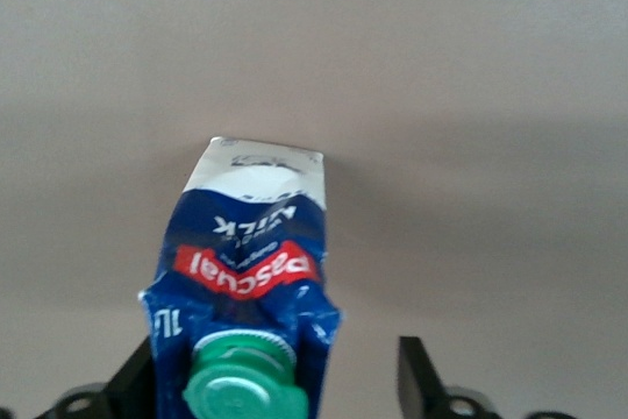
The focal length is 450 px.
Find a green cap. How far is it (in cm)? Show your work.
Position in the image: (241, 391)
Edges: (187, 384), (294, 384)
Apparent size = 294 - 187 = 107 px
Physical size ~ 2.9 cm
Depth = focal length * physical size / apparent size = 450 * 2.9 / 107 = 12.2 cm
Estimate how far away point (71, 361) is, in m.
0.363
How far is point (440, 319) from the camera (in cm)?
34.6
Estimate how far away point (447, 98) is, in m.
0.296
